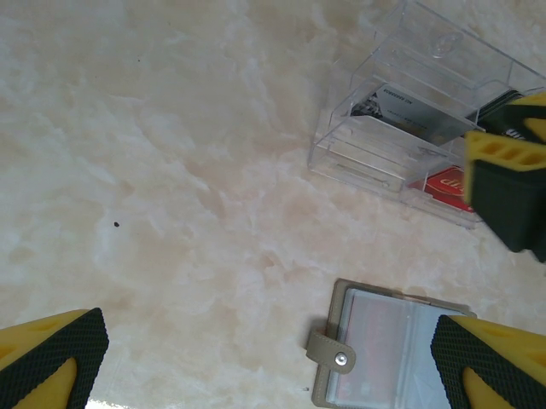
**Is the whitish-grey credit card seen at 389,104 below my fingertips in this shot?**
No.

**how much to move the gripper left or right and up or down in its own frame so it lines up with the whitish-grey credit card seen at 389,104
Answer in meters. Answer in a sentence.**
The alignment correction needed for the whitish-grey credit card seen at 389,104 in gripper coordinates is 0.087 meters right and 0.032 meters up.

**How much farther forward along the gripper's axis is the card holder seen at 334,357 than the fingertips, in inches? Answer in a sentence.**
The forward distance from the fingertips along the gripper's pointing direction to the card holder seen at 334,357 is 4.4 inches.

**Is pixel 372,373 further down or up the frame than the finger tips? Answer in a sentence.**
Pixel 372,373 is further down in the frame.

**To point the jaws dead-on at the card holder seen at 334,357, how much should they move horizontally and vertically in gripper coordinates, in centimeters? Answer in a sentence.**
Aligning the claw with the card holder seen at 334,357 in the gripper's frame takes 5.1 centimeters right and 14.7 centimeters down.

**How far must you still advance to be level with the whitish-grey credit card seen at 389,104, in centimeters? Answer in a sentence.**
The approach depth from the fingertips to the whitish-grey credit card seen at 389,104 is about 18.5 centimeters.

